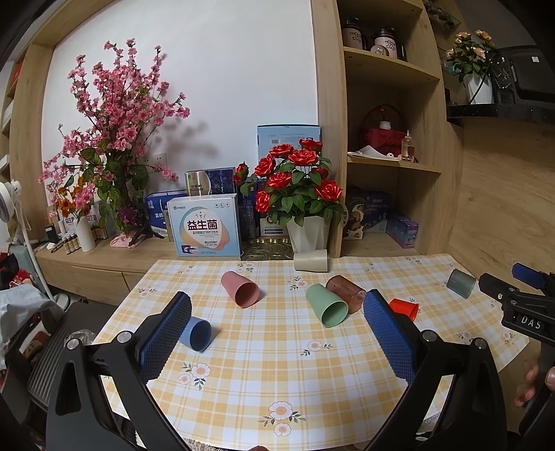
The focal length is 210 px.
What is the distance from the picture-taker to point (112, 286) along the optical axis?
749mm

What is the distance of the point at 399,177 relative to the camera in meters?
0.91

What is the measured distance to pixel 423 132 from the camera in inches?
25.87

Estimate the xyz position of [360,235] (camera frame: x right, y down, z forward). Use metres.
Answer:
(0.379, 0.023, 0.910)

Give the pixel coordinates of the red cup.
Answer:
[406,309]

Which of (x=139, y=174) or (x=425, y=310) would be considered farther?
(x=139, y=174)

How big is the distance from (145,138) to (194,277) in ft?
2.62

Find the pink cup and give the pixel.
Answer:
[240, 289]

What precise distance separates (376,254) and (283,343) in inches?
22.17

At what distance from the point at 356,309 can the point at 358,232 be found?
1.646 feet

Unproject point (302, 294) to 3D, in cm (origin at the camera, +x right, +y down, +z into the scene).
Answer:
(7.1, 17.1, 55.5)

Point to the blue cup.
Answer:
(196,334)

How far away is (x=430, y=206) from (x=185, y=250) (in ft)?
3.28

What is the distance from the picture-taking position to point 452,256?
669 millimetres

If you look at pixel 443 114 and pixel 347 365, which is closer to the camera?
pixel 347 365

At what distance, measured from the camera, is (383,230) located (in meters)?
0.98

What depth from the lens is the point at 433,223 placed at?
67.6 cm

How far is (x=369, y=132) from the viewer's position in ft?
2.51

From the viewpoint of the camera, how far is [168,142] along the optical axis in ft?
2.98

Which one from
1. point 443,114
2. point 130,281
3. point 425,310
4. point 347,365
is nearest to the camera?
point 347,365
